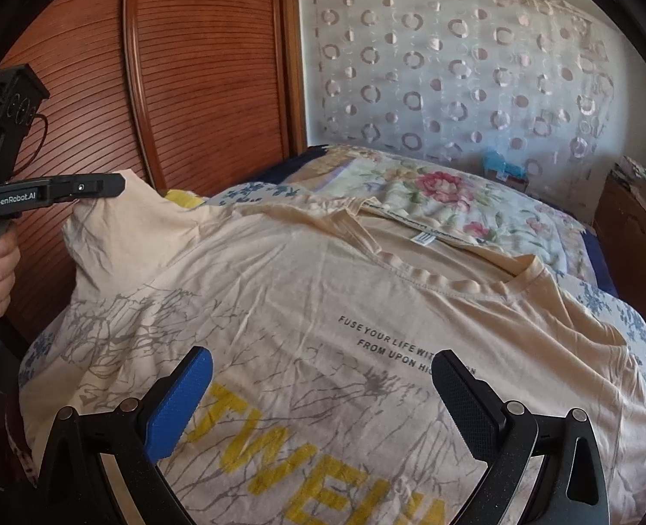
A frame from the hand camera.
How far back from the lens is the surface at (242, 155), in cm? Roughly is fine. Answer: ~99 cm
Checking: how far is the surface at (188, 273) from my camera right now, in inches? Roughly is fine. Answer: ~9 in
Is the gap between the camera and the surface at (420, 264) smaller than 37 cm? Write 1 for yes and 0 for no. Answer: 1
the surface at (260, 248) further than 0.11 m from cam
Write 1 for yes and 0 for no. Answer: 1
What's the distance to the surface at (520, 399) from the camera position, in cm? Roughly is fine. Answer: ~12 cm
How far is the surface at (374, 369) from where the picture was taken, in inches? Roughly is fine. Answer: ~6 in
